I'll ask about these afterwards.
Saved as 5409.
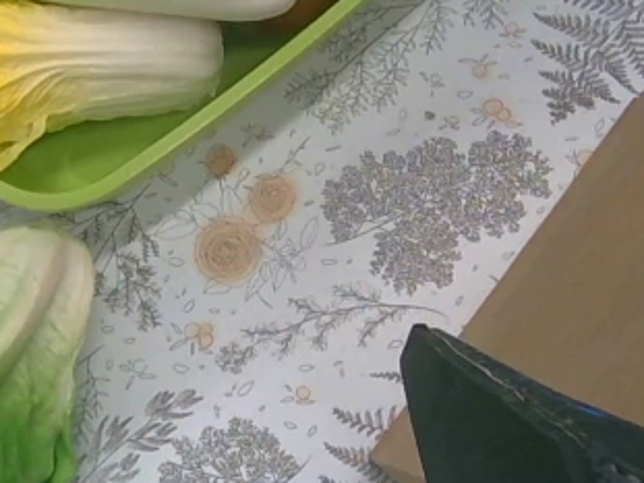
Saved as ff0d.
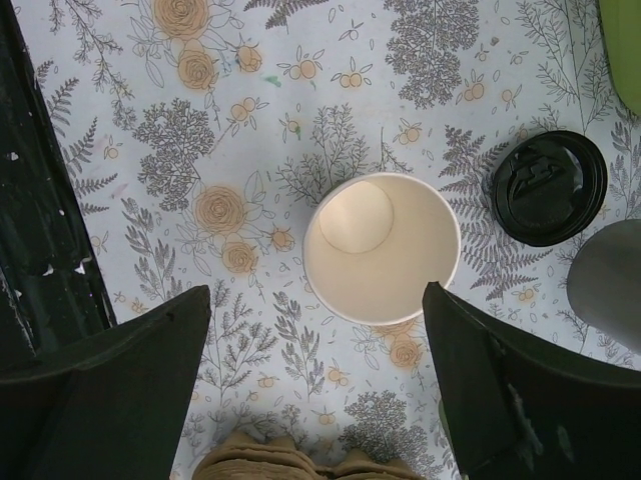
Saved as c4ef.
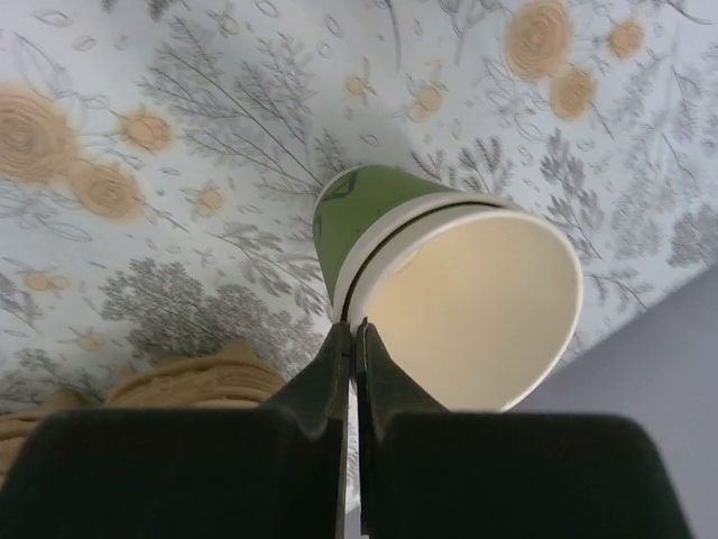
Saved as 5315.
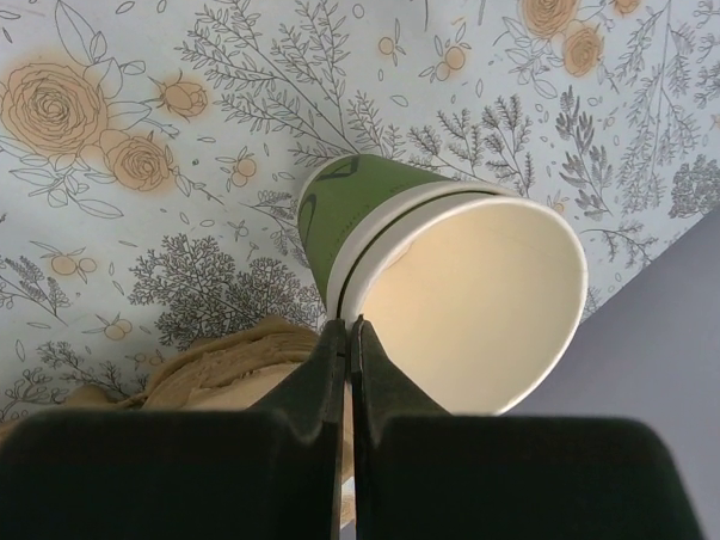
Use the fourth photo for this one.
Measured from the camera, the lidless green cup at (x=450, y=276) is 20 centimeters away.
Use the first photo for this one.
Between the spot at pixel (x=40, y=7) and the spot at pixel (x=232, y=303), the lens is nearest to the spot at pixel (x=40, y=7).
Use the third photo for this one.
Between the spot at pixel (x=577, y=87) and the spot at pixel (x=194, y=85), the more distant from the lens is the spot at pixel (x=577, y=87).
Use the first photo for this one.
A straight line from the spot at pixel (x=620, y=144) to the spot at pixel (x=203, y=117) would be 21 centimeters long.
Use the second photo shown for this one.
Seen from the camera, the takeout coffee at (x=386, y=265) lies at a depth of 30 centimeters.
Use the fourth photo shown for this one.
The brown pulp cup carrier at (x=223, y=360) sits 22 centimeters from the camera.
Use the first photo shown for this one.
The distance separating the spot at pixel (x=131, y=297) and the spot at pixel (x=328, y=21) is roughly 19 centimeters.
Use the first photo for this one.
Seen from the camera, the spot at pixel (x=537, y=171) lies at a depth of 50 centimeters.
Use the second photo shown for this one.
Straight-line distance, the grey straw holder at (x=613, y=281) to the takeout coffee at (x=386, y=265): 18 centimeters.
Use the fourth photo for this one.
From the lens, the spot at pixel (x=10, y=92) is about 20 centimeters away.
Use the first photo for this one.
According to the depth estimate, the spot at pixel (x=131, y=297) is 47 centimeters from the camera.
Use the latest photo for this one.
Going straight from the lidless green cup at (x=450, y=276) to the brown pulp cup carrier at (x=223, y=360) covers 11 centimeters.
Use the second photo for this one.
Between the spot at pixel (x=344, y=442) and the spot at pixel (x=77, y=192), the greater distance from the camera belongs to the spot at pixel (x=344, y=442).
